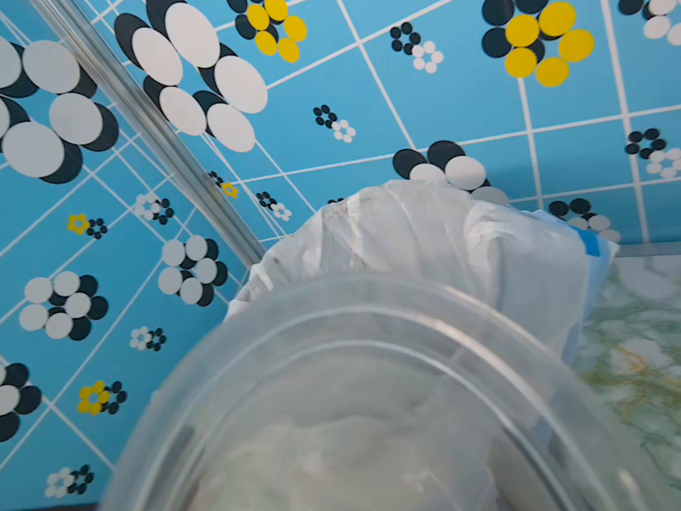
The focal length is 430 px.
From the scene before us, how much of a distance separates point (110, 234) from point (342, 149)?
397 millimetres

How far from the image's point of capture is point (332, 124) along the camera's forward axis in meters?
0.619

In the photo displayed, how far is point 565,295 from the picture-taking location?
0.264 meters

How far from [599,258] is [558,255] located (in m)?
0.022

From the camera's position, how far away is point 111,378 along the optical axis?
697 millimetres

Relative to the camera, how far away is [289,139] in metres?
0.666

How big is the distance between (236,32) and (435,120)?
0.976 feet

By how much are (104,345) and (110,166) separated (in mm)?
267

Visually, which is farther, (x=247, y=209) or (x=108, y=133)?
(x=247, y=209)

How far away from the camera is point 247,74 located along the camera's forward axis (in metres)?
0.610

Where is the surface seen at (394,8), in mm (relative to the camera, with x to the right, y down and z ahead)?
(63, -267, 473)

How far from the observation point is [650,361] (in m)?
0.461

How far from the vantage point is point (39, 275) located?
2.020ft

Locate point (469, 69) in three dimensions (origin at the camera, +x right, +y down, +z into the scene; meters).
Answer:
(0.153, -0.207, 0.494)

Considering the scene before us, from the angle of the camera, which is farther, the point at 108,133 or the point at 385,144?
the point at 108,133

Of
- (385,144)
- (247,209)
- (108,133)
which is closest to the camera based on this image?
(385,144)

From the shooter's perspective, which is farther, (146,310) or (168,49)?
(146,310)

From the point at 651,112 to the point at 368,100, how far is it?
1.049ft

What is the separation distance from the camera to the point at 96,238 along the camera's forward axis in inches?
26.62

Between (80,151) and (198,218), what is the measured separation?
0.753 ft

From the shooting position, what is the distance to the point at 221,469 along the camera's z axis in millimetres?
82

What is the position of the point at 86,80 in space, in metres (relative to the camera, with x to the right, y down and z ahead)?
(-0.408, -0.263, 0.659)

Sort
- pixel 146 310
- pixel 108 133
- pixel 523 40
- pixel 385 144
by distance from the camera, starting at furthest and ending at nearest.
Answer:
pixel 146 310, pixel 108 133, pixel 385 144, pixel 523 40
